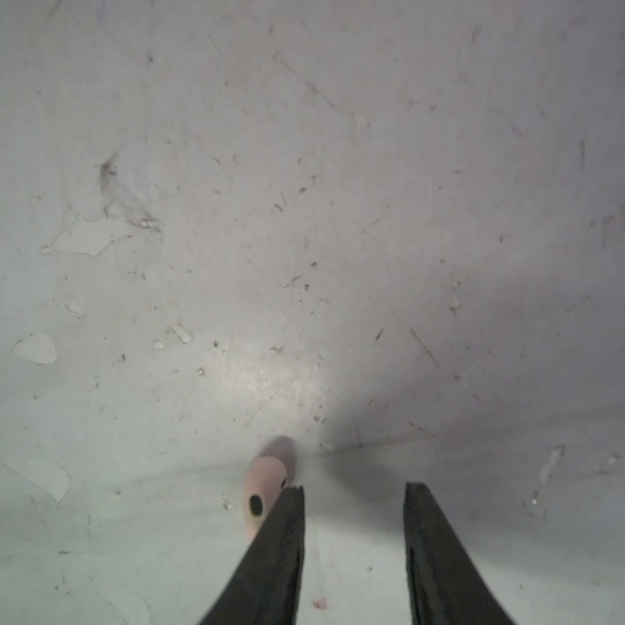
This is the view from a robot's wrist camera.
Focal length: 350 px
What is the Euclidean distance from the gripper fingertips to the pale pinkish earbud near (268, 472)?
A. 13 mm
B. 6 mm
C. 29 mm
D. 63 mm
C. 29 mm
